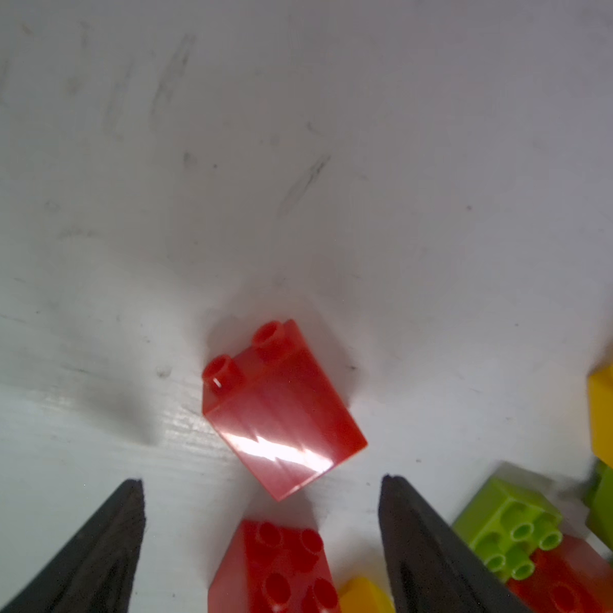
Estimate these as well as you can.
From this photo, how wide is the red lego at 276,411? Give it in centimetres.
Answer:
3 centimetres
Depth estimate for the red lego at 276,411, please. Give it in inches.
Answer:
4 inches
